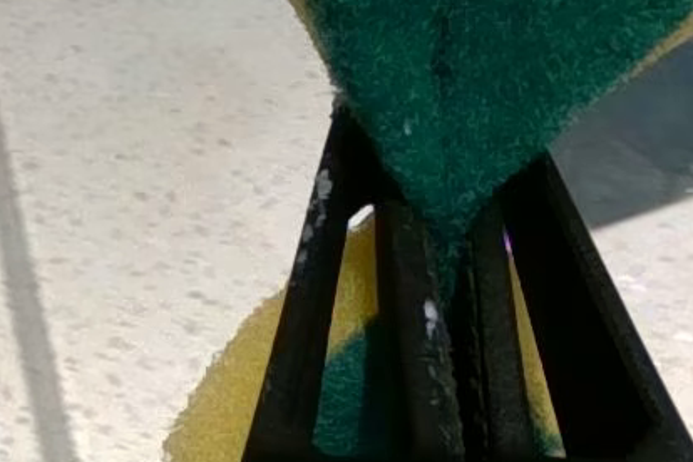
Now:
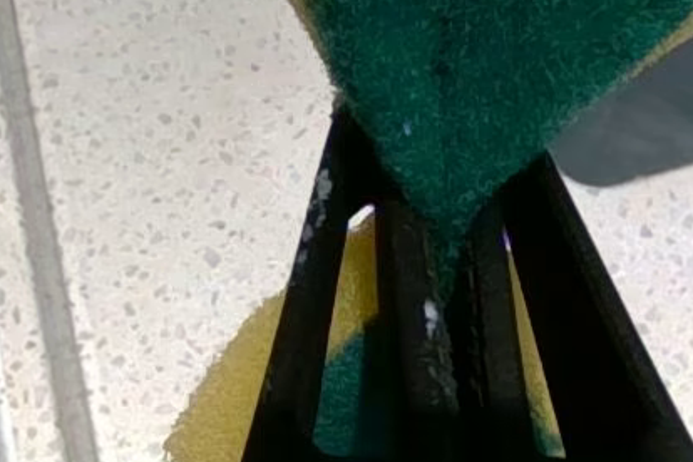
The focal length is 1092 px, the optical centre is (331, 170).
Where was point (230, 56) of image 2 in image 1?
[200, 132]
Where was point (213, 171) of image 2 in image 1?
[188, 243]
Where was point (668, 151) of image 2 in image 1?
[624, 196]
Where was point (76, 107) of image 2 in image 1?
[55, 188]
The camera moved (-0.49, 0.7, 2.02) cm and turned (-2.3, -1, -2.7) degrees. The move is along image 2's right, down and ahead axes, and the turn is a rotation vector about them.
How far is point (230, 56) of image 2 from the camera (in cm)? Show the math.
Same point in image 1: (200, 132)
Lens distortion: small
Corrected for the turn = (200, 132) rotated by (2.3, 1, 2.7) degrees = (222, 82)
Shift in y = 82 - 56 = 26 px
Pixels from centre = 82 - 170 = -88 px
Depth = (focal length · move down - pixels from centre · move ahead) / shift = (1092 · 0.7 - (-88) · 2.02) / 26 = (764.4 - (-177.76)) / 26 = 942.16 / 26 = 36.2 cm
